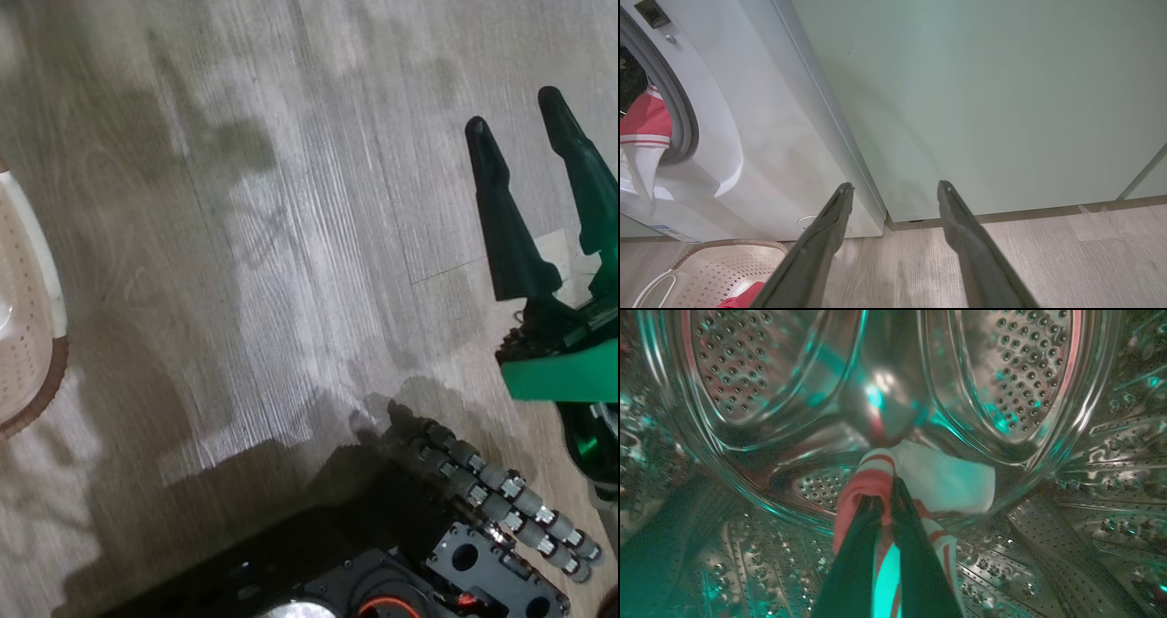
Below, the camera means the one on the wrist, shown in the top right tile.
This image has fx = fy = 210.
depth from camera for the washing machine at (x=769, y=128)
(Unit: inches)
9.6 inches
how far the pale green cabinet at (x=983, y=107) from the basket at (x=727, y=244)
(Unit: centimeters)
51.4 centimeters
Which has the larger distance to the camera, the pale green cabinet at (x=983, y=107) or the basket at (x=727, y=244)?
The basket
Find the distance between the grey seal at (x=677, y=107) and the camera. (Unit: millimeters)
247 millimeters
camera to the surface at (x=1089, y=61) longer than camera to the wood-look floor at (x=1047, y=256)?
No
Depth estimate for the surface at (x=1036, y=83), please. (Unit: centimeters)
20.2 centimeters
